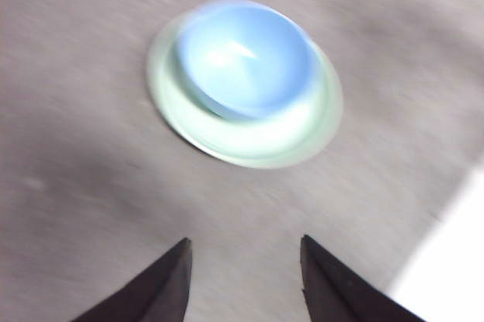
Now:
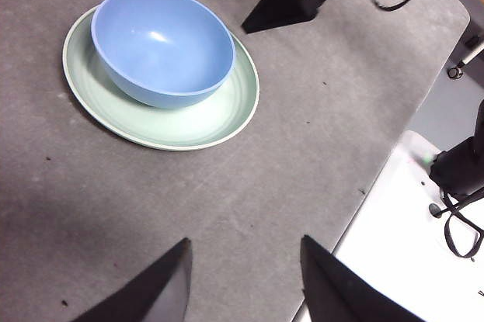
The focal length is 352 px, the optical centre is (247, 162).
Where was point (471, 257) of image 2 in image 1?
out of view
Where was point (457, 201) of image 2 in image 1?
out of view
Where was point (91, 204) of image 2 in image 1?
[165, 211]
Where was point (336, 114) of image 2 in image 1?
[419, 132]
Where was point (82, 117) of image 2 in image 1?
[163, 125]
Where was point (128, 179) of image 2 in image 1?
[200, 189]
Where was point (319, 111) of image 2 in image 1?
[400, 128]
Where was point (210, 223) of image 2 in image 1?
[276, 240]
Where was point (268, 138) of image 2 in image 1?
[341, 155]
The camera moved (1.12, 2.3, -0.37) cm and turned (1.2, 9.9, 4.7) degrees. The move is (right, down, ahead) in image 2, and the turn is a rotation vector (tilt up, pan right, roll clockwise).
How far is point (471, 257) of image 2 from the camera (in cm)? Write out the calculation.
In image 1: out of view, so can't triangulate
Estimated depth ≈ 43.7 cm
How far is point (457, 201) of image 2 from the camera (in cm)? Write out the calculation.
In image 1: out of view, so can't triangulate
Estimated depth ≈ 46.0 cm
